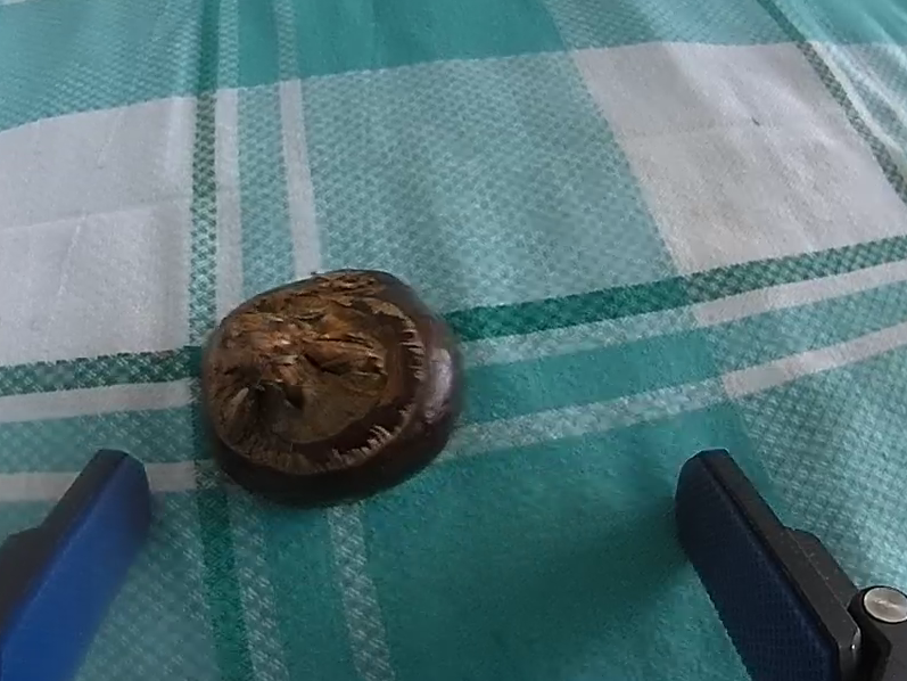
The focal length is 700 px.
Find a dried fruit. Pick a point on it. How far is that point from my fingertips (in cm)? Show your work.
Where the fingertips would meet: at (410, 447), depth ≈ 13.1 cm
Dried fruit: at (332, 385), depth ≈ 10.0 cm
Forward = object depth - fingertip depth = 10.0 - 13.1 = -3.1 cm
Right of the fingertips ≈ -1.1 cm
Down from the fingertips ≈ -1.7 cm
Distance = √(forward² + right² + down²) = √((-3.1)² + (-1.1)² + (-1.7)²) = 3.7 cm
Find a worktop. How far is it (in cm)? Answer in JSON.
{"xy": [649, 149], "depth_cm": 15.9}
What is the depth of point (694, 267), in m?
0.140
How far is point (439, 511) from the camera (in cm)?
11.2
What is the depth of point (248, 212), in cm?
14.8
